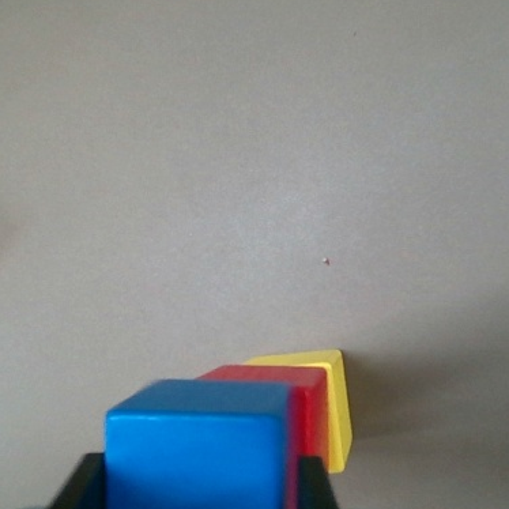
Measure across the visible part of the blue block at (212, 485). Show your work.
Actual span ≈ 4.8 cm
Opposite edges: (105, 480), (287, 490)
Apparent span = sqrt((287 - 105)^2 + (490 - 480)^2) = 182 px
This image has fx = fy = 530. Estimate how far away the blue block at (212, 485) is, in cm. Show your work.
Distance from the camera = focal length * actual span / apparent span = 530 * 4.8 / 182 = 14.0 cm
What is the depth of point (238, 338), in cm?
29.3
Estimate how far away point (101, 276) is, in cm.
31.6
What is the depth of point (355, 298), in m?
0.28
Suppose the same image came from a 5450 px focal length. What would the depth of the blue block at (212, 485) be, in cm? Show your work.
Distance from the camera = focal length * actual span / apparent span = 5450 * 4.8 / 182 = 143.7 cm
